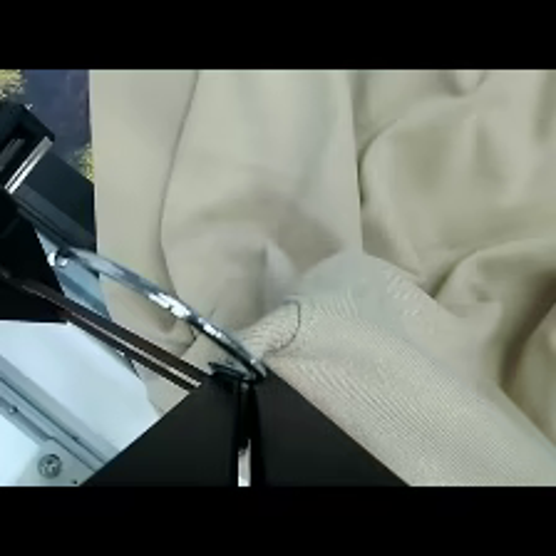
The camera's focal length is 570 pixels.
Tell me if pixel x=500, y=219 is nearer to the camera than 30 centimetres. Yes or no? No
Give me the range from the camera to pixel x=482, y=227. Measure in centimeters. 43.5
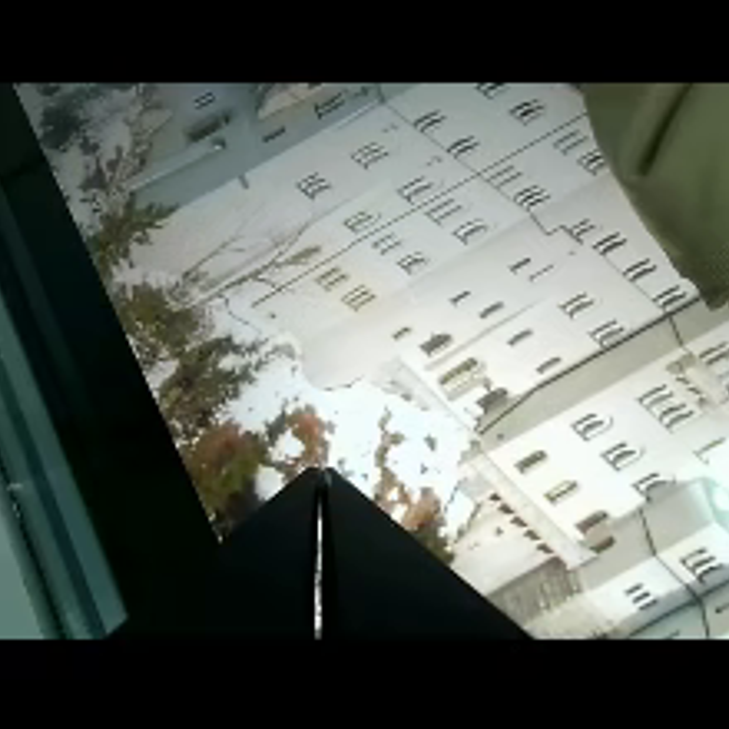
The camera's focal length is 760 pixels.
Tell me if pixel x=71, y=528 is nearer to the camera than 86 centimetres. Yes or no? Yes
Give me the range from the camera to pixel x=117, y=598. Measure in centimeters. 41.5
